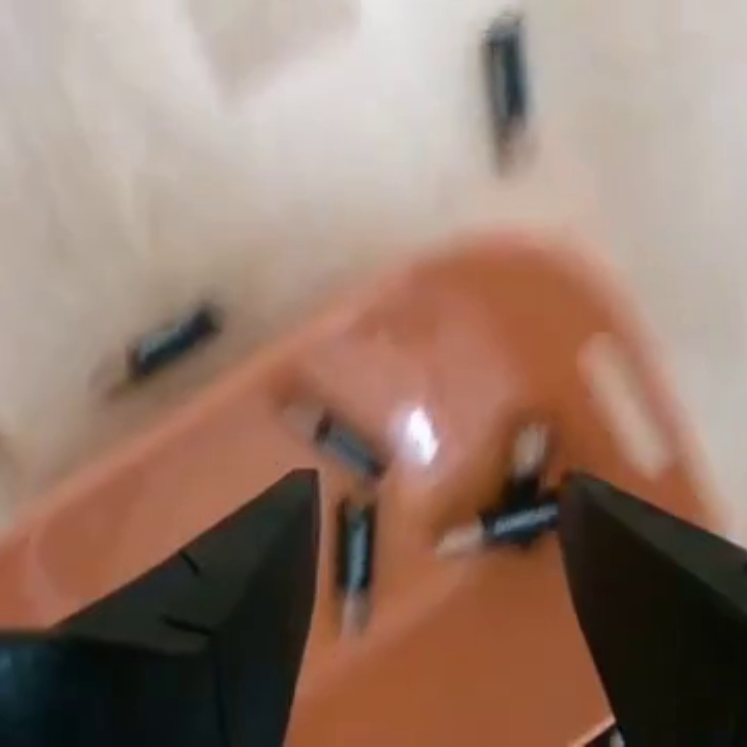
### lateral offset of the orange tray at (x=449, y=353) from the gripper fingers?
Right: 0.5 inches.

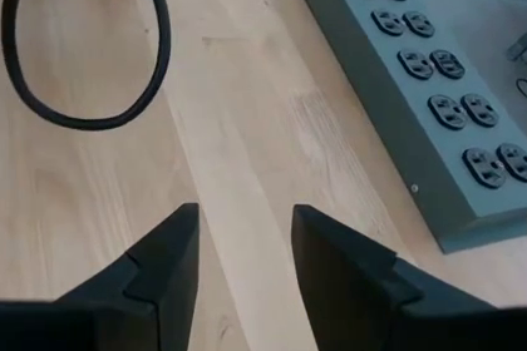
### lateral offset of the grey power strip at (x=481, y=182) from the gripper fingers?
Right: 7.1 inches.

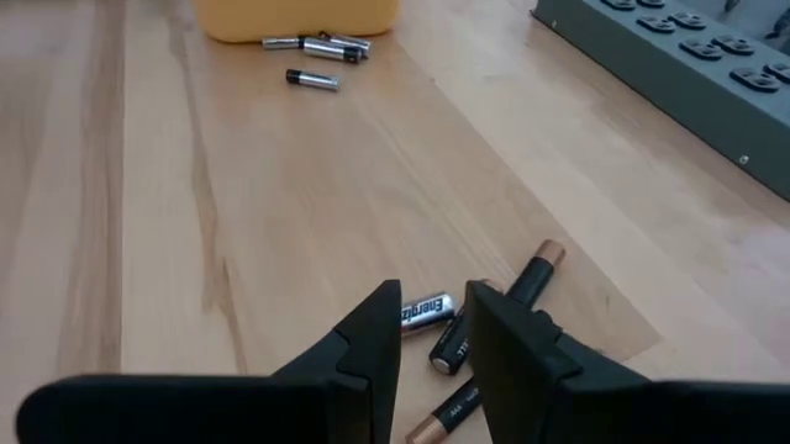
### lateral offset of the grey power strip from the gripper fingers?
Right: 9.0 inches.

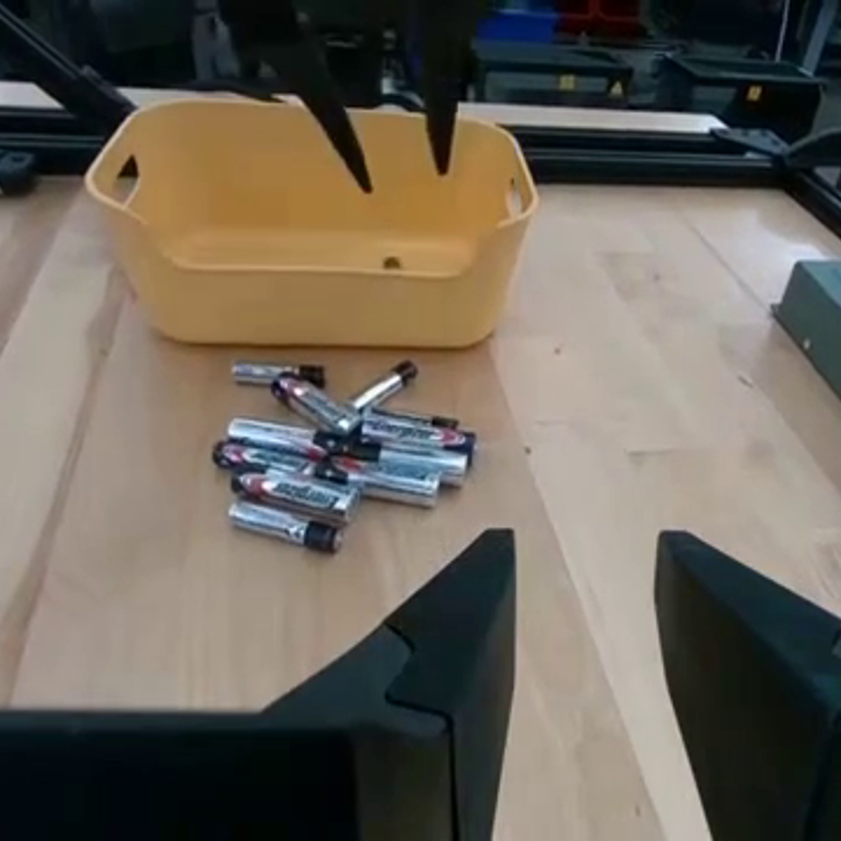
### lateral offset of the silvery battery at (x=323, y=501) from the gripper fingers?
Left: 3.4 inches.

